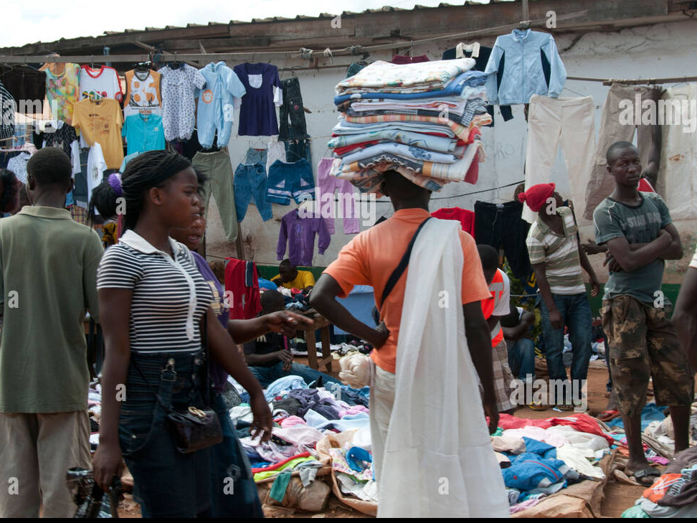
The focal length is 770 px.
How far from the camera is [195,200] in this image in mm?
2850

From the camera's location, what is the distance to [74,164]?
9.72 metres

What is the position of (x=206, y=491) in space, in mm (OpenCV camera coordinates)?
(-504, 815, 2750)

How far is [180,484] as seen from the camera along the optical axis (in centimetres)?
262

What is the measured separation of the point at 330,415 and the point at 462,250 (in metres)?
3.74

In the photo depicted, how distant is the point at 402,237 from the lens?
316cm

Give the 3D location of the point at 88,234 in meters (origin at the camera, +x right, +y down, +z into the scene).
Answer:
(-1.16, -0.12, 3.43)

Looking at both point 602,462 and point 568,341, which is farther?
point 568,341

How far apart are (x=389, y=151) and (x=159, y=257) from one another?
110 cm

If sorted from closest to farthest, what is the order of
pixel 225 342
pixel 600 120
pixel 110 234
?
pixel 225 342, pixel 110 234, pixel 600 120

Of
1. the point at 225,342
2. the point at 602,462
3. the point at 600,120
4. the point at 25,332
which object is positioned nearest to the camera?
the point at 225,342

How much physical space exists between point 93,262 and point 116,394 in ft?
3.31

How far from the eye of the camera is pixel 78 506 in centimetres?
268

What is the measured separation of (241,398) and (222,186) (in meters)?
4.18

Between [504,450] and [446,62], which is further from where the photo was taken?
[504,450]

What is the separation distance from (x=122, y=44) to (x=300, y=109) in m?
3.77

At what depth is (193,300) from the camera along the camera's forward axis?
2702 millimetres

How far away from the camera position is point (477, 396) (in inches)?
121

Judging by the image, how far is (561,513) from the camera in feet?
15.2

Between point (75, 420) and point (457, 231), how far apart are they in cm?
185

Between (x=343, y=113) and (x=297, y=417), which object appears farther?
(x=297, y=417)

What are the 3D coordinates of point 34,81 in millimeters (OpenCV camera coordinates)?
(-3904, -2234, 9472)

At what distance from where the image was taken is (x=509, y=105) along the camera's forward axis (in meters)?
8.82
